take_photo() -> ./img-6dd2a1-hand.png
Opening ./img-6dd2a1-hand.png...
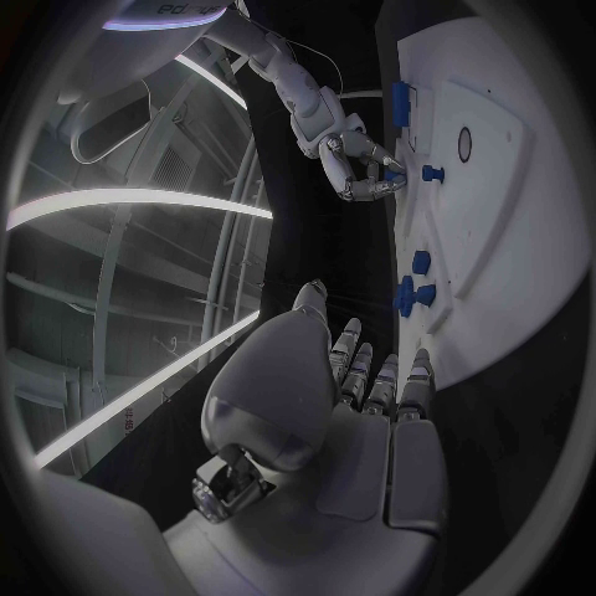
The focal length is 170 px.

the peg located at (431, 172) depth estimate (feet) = 0.3
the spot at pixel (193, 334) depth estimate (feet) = 7.8
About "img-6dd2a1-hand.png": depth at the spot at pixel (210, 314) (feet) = 6.9
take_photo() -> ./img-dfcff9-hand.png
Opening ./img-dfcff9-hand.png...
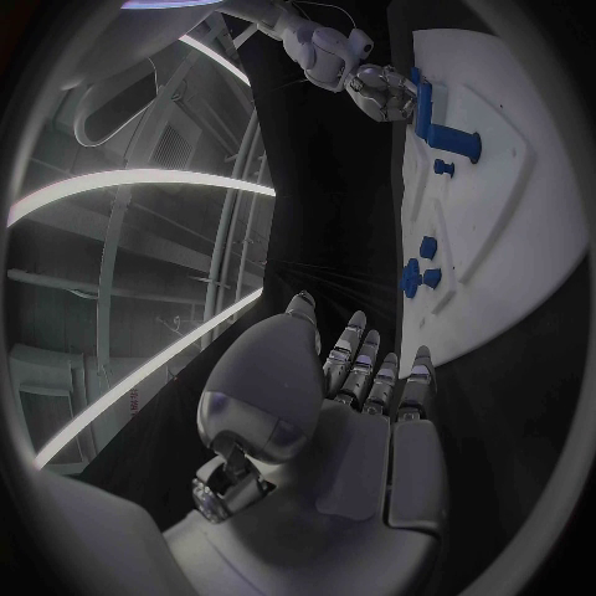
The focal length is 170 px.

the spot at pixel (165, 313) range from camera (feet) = 6.6
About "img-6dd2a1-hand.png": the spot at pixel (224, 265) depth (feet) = 7.5
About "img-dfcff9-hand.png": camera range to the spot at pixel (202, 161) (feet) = 6.9
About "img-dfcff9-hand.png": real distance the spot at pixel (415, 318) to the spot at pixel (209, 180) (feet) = 6.5
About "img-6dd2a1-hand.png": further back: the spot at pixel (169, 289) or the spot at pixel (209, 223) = spot at pixel (209, 223)
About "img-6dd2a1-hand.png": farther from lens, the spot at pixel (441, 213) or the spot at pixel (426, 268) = spot at pixel (426, 268)
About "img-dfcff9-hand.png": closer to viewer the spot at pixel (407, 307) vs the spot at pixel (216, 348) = spot at pixel (407, 307)
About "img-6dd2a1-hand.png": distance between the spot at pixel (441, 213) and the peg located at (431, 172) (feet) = 0.1
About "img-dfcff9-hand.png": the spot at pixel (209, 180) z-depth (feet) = 4.8
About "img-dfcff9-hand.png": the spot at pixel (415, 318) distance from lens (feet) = 0.7
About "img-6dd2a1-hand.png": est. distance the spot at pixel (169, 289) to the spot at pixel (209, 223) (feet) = 3.4
